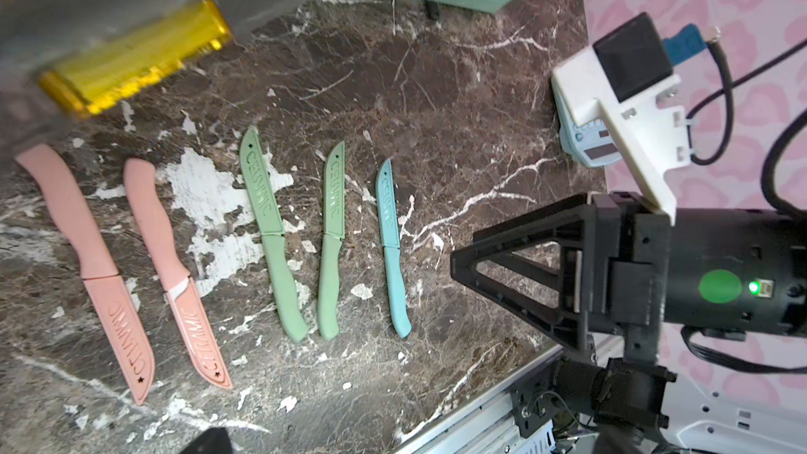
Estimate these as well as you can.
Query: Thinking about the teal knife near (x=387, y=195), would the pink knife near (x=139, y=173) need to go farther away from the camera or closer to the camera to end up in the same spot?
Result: farther
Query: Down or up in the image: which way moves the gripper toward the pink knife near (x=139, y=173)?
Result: up
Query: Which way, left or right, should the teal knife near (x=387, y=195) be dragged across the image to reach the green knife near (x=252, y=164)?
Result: left
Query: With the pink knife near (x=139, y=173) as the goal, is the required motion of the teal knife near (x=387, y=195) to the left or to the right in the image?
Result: left
